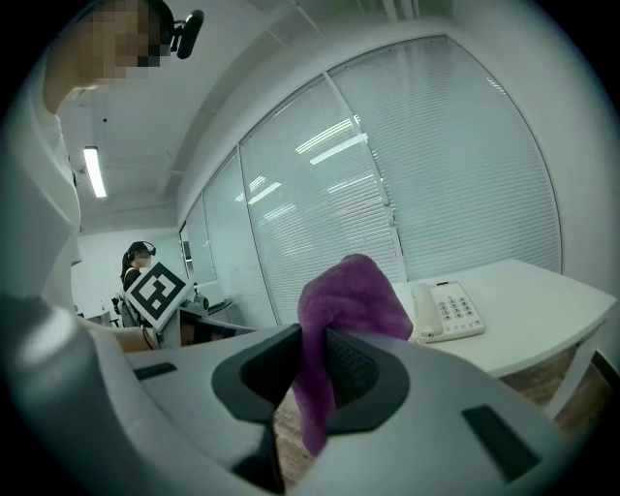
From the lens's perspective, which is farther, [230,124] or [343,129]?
[230,124]

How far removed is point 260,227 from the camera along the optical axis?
3.981 feet

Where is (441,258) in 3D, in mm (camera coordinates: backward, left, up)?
(-592, -659, -50)

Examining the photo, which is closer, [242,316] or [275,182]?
[275,182]

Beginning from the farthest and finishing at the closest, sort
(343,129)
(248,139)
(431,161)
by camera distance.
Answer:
(248,139) > (343,129) > (431,161)

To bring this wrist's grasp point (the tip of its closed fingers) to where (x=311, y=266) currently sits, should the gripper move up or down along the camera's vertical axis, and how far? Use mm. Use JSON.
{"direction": "down", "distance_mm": 75}

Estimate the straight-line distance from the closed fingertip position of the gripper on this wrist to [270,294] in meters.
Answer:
1.25

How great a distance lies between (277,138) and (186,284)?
1.30 metres

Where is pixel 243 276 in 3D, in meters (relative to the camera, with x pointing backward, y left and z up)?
(-1.431, 0.700, -0.295)

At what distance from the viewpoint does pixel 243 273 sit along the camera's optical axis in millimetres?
1419

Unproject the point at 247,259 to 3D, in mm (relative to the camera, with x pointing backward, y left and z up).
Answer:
(-1347, 613, -105)

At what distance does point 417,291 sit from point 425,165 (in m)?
0.64

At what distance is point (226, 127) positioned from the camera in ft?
4.48

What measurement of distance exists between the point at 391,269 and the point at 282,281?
80.9 centimetres

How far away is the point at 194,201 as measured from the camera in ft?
6.61

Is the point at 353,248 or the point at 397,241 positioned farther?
the point at 353,248

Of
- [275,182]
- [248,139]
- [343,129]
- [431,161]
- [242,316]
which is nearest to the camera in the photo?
[431,161]

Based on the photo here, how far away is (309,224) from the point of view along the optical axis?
0.96 metres

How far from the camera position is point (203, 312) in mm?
140

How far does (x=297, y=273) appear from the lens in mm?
1066

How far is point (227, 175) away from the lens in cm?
144.4

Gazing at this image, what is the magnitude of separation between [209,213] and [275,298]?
151.3 centimetres

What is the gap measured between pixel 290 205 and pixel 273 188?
0.751ft

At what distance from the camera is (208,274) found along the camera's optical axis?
77.68 inches

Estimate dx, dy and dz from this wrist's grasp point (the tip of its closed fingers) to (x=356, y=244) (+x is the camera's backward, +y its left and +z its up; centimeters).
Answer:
(-71.8, -26.9, 7.5)

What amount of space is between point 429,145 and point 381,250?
0.62 m

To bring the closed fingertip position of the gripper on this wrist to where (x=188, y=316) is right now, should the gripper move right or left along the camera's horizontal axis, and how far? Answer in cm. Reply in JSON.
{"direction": "left", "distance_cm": 12.2}
